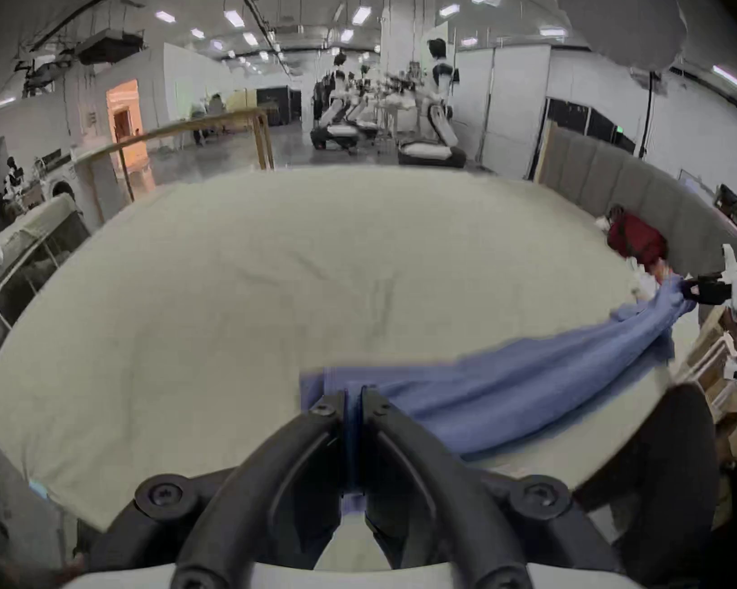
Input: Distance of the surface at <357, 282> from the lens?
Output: approx. 39.9 centimetres
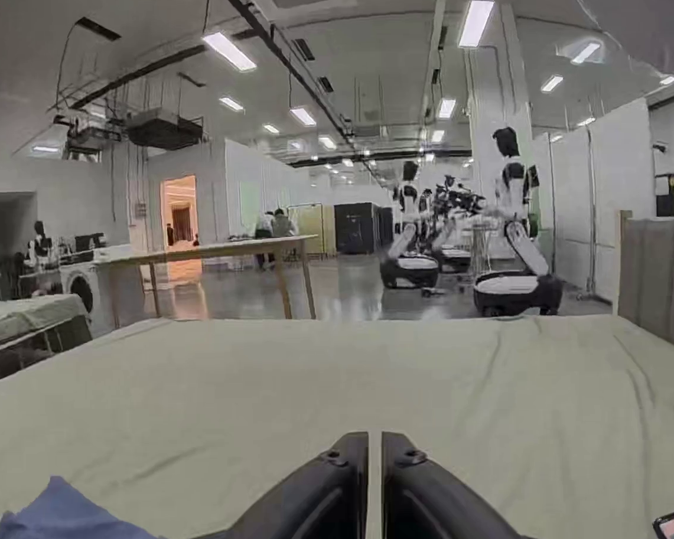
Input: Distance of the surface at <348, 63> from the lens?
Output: approx. 749.6 centimetres
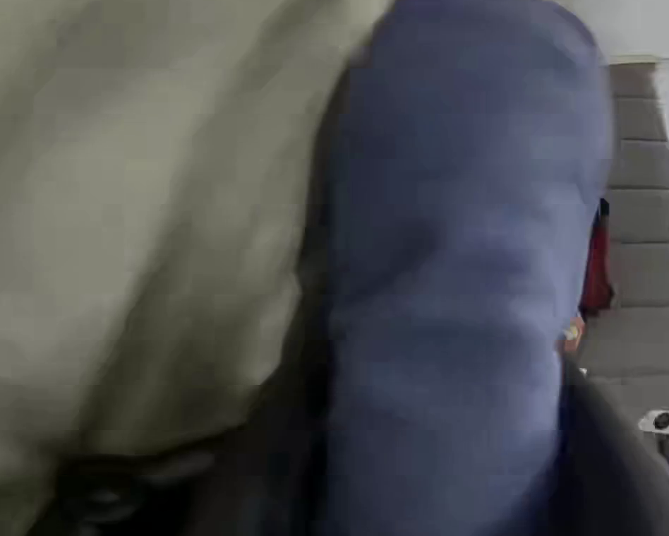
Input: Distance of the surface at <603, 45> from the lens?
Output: approx. 200.5 centimetres
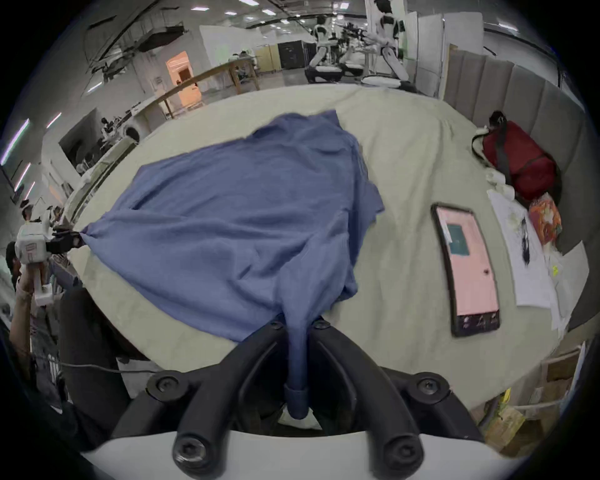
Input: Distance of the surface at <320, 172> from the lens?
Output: approx. 19.1 centimetres
